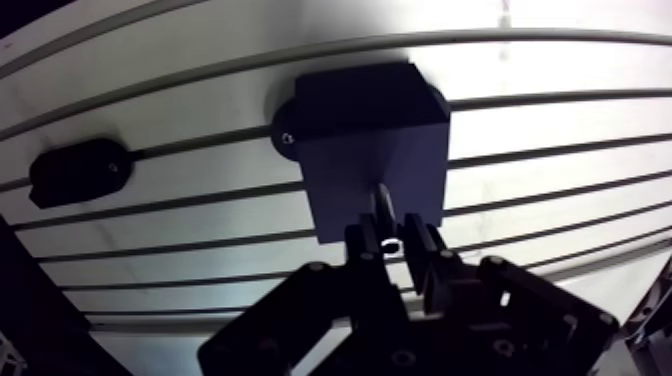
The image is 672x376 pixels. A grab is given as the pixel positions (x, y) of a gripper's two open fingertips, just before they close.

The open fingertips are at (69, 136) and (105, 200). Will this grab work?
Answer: Yes

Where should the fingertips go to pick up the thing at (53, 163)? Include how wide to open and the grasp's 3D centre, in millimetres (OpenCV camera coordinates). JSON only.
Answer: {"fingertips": [[57, 136], [103, 203]], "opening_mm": 70, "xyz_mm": [-192, -17, 262]}

